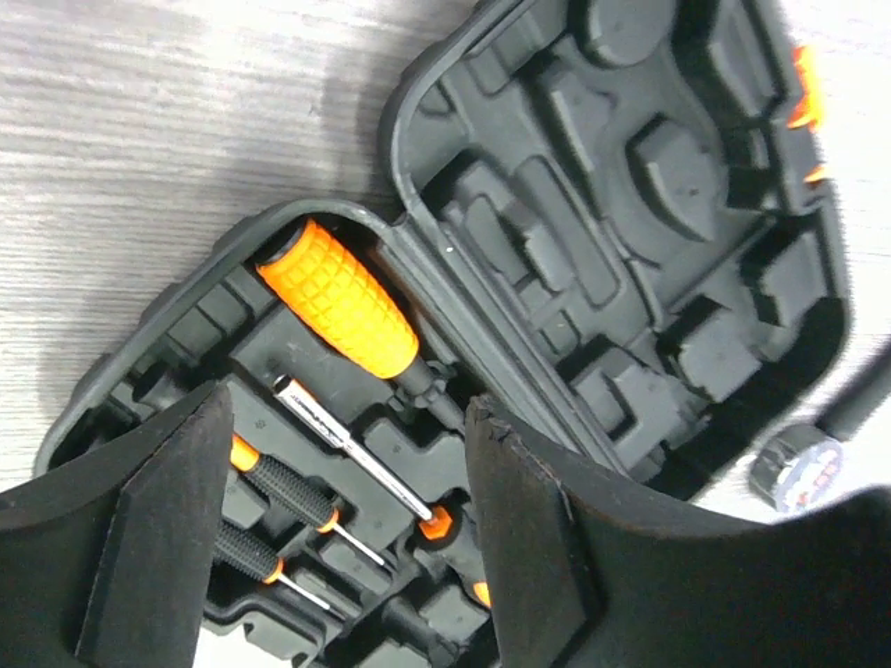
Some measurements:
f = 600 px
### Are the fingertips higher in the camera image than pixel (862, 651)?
Yes.

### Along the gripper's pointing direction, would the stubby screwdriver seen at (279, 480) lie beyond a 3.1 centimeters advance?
No.

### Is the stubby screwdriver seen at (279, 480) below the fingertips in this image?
Yes.

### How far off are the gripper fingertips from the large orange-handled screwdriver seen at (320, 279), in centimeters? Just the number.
5.1

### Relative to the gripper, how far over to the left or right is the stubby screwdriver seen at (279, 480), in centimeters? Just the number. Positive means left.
2.6

